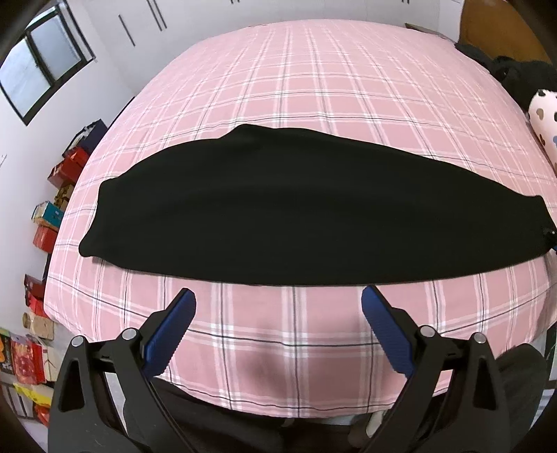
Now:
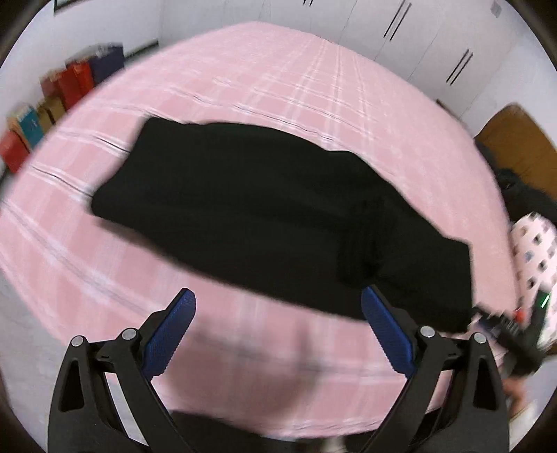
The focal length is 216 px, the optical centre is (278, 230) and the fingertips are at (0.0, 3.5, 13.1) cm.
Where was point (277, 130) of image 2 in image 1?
[188, 142]
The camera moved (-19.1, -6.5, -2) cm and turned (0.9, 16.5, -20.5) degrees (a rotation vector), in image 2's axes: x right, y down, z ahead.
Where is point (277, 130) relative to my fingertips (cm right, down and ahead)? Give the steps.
Match in image 1: (188, 142)
Lens distortion: too large to triangulate
Estimated depth ≈ 30.0 cm
Right of the camera ≈ -0.1 cm
Down from the camera ≈ -15.0 cm
From the fingertips = (right, down, depth) - fingertips = (-0.1, -15.0, 30.0) - (0.0, 3.5, 13.1) = (-0.1, -18.5, 16.9) cm
Would the fingertips close on that exact spot? no
